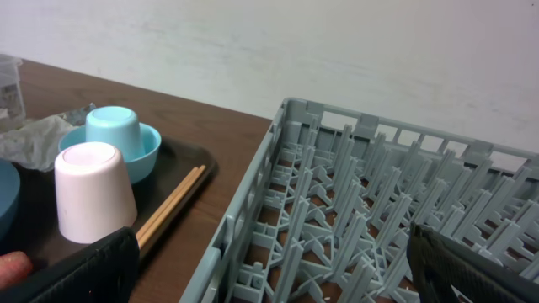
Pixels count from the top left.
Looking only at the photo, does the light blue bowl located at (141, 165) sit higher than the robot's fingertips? yes
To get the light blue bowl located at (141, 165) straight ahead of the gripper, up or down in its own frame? down
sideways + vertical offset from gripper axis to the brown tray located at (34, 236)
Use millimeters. 232 to the left, 119 down
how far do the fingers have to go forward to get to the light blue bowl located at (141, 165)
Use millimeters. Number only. 227
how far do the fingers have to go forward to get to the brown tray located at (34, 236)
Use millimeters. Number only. 136
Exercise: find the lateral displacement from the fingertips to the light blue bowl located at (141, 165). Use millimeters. 158 to the left
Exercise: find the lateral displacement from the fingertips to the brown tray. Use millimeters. 232 to the left
